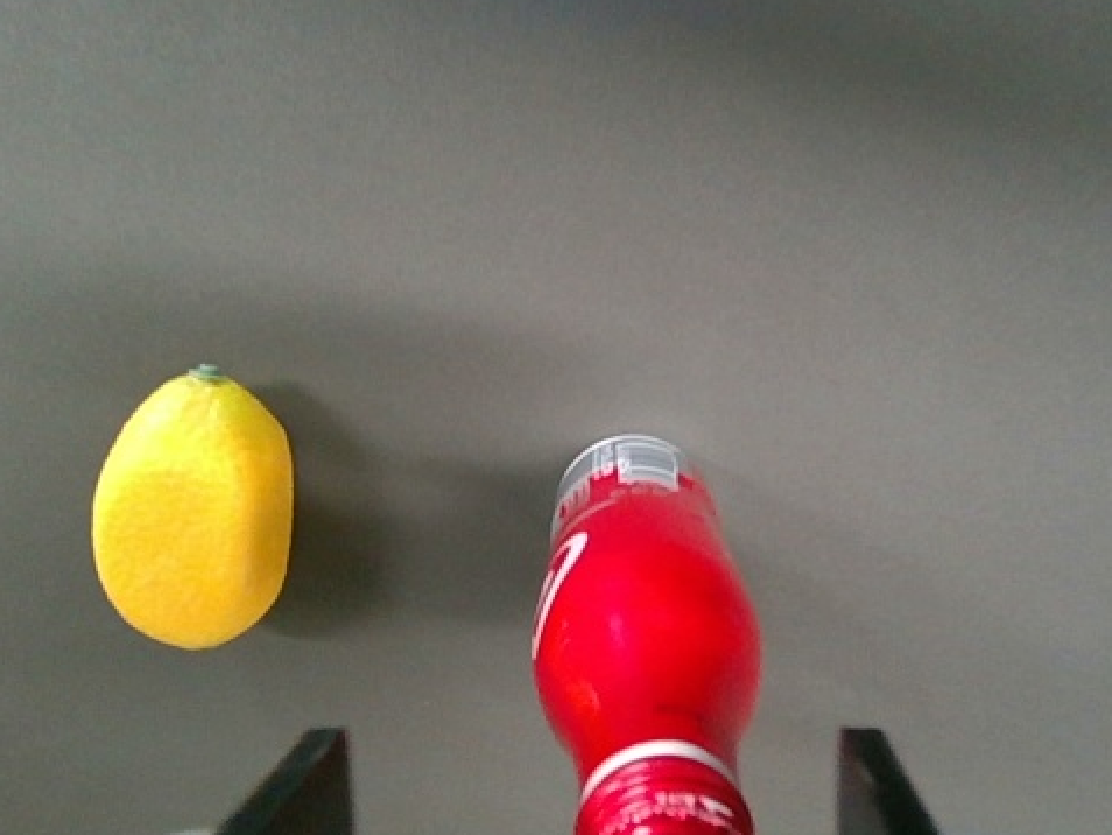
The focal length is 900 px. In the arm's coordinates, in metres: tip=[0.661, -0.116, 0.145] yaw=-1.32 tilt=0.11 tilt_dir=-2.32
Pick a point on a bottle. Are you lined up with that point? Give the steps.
Bottle: at (646, 628)
Where the gripper would land: (583, 750)
Error right in the image ≈ 0.012 m
Error up in the image ≈ 0.015 m
Image right, in the arm's axes = (cos(yaw), sin(yaw)) = (cos(-1.32), sin(-1.32)) = (0.248, -0.969)
Image up, in the arm's axes = (-sin(yaw), cos(yaw)) = (0.969, 0.248)
Move = error right × image right + error up × image up = 0.012 × (0.248, -0.969) + 0.015 × (0.969, 0.248) = (0.018, -0.008) m
Goal = tip + move = (0.661, -0.116) + (0.018, -0.008) = (0.679, -0.124) m
Length of the move = √(0.018² + (-0.008)²) = 0.01970 m
Lined up (within 0.02 m)? 0.01970 < 0.02, so yes
